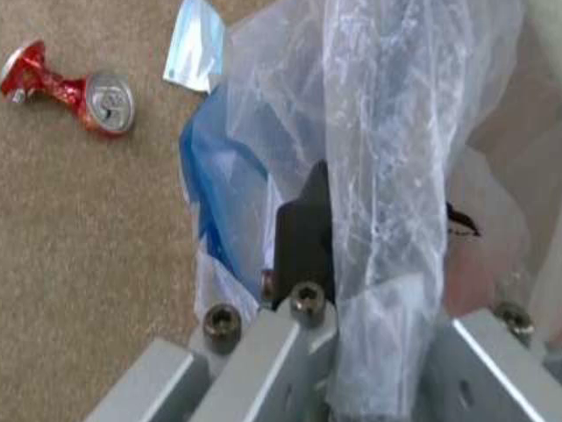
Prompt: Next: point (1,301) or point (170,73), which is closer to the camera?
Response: Point (1,301).

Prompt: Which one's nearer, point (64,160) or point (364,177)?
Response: Point (364,177).

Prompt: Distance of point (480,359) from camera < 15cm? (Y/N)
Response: Y.

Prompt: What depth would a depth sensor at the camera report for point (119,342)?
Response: Approx. 41.6cm.

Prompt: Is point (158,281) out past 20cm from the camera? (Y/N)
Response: Y.

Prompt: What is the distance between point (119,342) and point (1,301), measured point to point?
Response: Approx. 10.7cm.

